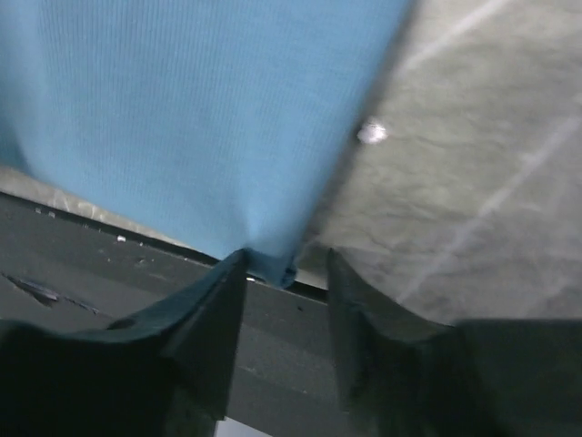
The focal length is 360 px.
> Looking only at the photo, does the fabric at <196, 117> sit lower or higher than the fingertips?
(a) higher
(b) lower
a
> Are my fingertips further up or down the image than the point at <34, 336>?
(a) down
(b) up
b
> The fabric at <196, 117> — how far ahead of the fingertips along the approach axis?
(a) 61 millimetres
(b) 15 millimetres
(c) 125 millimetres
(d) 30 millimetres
d
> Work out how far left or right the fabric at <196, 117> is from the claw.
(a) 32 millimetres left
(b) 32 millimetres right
a
